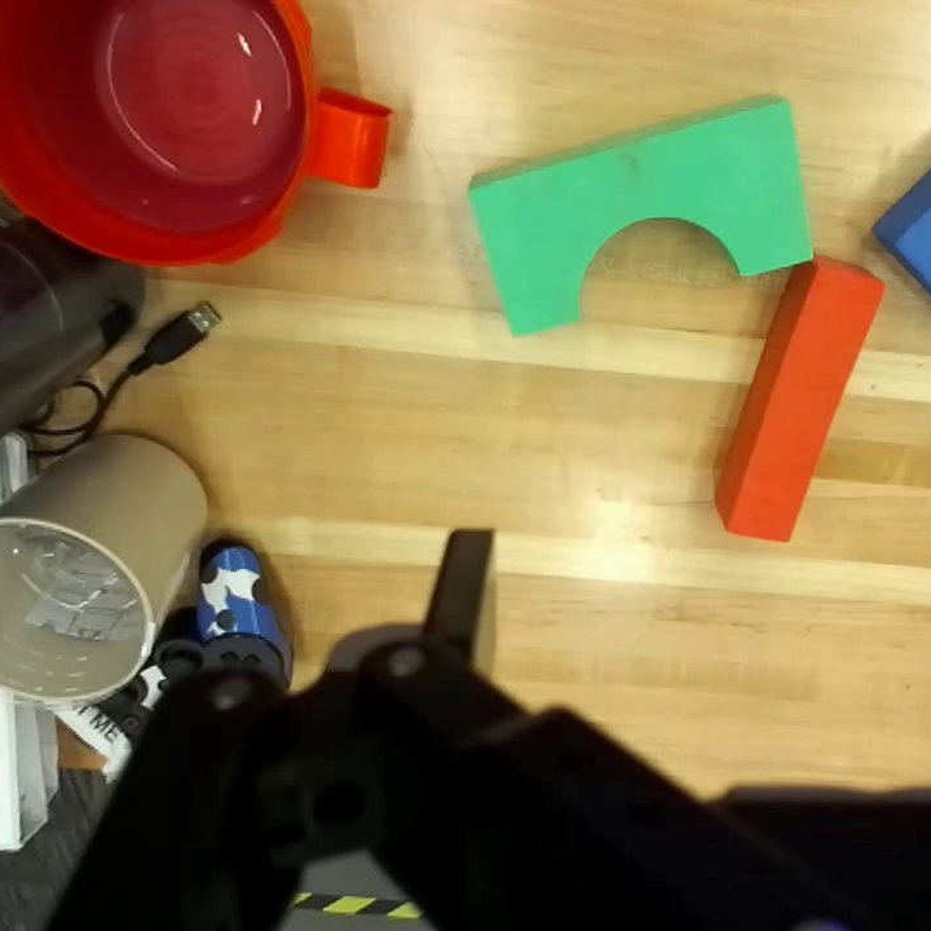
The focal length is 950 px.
### If you cut the photo vertically between the red bar block at column 799, row 402 and the beige mug, would the beige mug be on the left-hand piece?
Yes.

### If a robot told to pick up whichever of the beige mug or the red bar block at column 799, row 402 is on the right grabbed the wrong one, which did it grab?
The beige mug.

### If the photo is revealed on screen with an upward wipe, which of the beige mug or the green arch block at column 647, row 193 shows up first?
The beige mug.

### If a gradient fades the image to black at its bottom edge, which of the red bar block at column 799, row 402 or the green arch block at column 647, row 193 would be dimmed more?
The red bar block.

